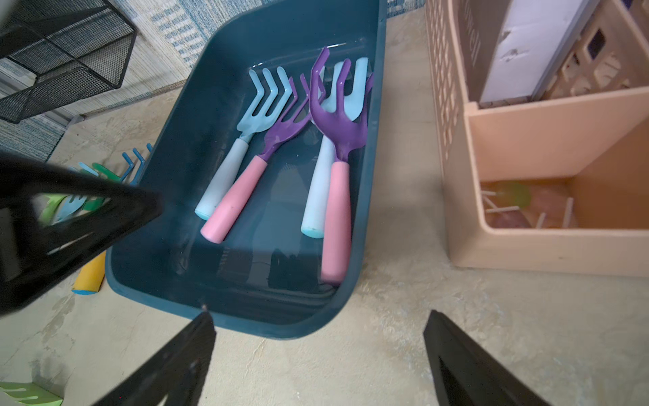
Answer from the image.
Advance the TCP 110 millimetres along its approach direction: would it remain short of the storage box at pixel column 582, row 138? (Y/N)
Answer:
N
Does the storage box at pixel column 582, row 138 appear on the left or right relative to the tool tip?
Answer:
right
